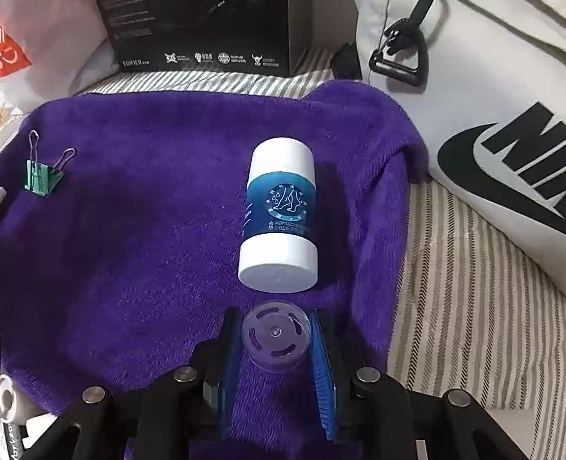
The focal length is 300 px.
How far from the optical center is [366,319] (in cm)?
11.6

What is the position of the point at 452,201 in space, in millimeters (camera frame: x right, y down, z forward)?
(116, -20, 183)

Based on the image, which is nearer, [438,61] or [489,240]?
[438,61]

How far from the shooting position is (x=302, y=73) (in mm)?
268

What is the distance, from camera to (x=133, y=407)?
0.06 metres

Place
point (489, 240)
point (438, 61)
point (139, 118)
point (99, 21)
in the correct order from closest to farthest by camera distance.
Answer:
1. point (438, 61)
2. point (489, 240)
3. point (139, 118)
4. point (99, 21)

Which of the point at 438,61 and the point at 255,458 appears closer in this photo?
the point at 255,458

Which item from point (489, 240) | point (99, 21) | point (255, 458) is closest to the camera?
point (255, 458)

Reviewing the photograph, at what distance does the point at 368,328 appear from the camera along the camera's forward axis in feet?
0.37

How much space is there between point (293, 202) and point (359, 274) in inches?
1.77

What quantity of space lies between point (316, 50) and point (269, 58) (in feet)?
0.26

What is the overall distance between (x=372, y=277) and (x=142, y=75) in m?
0.33

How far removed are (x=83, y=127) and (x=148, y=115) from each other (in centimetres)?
7.7

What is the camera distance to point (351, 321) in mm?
126

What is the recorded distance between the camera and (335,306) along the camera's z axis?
143 mm

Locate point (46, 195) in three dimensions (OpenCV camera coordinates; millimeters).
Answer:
(-191, -30, 191)

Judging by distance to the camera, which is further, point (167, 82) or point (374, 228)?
point (167, 82)

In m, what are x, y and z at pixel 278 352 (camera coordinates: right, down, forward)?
(-0.002, 0.047, 0.109)

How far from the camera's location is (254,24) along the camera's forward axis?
220mm

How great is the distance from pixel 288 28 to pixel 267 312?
22.9 cm

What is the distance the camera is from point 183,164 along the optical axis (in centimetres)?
19.7

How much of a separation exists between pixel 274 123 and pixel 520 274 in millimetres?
190

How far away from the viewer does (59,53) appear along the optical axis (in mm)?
224
